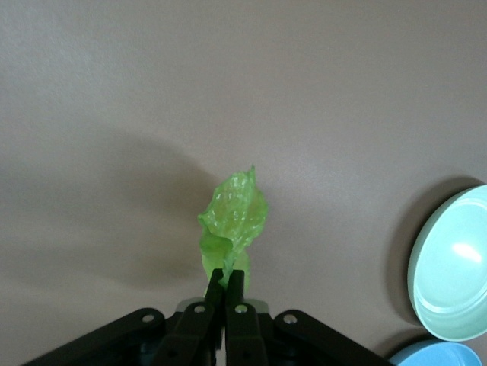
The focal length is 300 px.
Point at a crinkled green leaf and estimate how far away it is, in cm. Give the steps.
Pixel: (235, 216)
Opposite edges: (198, 215), (260, 232)
Apparent size = √((260 - 198)² + (232 - 215)²) = 64 px
True size ≈ 3.7 cm
Depth = focal length × true size / apparent size = 300 × 3.7 / 64 = 17.3 cm
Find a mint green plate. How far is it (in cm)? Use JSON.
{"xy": [450, 278], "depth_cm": 36.4}
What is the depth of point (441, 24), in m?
0.31
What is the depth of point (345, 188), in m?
0.31
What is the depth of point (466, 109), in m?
0.34
